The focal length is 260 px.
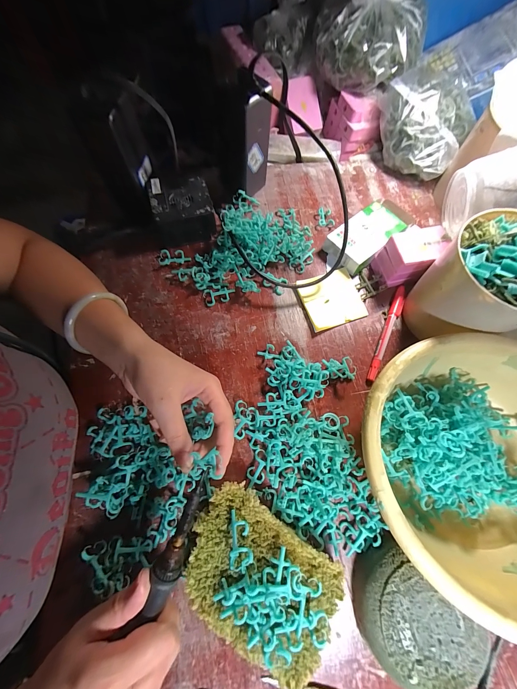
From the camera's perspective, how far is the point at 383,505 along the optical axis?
20.8cm

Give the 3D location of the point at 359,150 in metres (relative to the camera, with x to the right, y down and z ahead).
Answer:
(0.170, -0.327, 0.444)

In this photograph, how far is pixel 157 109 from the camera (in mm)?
282

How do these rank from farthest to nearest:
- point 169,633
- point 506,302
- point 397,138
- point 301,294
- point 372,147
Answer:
1. point 372,147
2. point 397,138
3. point 301,294
4. point 506,302
5. point 169,633

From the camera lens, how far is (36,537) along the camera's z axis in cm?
19.5

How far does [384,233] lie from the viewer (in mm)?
360

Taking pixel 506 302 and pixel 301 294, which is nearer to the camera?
pixel 506 302

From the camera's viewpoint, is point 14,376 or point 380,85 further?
point 380,85

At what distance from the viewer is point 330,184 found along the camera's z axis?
41.9cm

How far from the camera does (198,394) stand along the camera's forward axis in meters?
0.25

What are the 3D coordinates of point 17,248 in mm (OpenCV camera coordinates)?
(-252, -100, 277)

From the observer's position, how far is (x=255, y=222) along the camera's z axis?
1.169 feet

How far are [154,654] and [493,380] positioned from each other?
15.24 inches

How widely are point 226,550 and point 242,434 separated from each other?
10.2 cm

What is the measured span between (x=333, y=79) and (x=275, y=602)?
0.66 metres

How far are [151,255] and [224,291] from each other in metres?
0.12

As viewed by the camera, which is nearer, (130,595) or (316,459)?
(130,595)

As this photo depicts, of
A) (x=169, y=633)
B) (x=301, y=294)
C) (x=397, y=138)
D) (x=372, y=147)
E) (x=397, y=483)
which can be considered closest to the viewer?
(x=169, y=633)

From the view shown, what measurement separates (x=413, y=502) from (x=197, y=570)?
21.5 cm

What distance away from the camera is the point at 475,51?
40.9 cm

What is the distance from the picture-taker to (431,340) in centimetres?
26.4

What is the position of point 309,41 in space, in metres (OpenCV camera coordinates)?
(0.082, -0.490, 0.427)

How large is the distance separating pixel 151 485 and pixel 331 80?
0.62m
